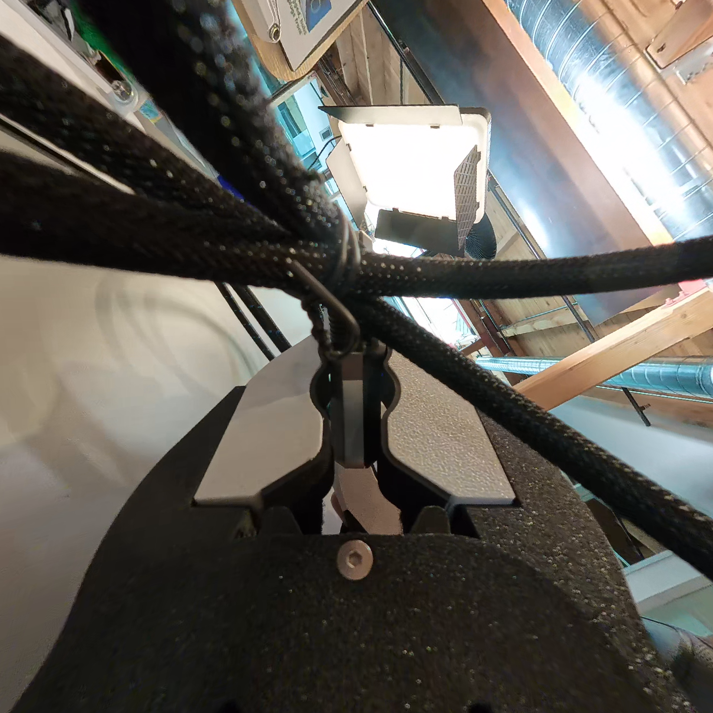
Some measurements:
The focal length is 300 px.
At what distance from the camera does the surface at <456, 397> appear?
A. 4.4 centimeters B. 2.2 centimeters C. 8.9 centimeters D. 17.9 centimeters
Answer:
C
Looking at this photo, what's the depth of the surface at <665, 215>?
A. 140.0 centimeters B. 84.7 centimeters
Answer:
A
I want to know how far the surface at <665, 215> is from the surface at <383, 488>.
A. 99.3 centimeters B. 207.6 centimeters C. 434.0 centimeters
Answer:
B
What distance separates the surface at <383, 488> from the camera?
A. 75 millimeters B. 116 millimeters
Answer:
A
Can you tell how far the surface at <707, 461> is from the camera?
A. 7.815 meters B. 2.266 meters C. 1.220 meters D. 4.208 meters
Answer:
B
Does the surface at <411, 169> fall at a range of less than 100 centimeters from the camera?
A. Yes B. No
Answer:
A
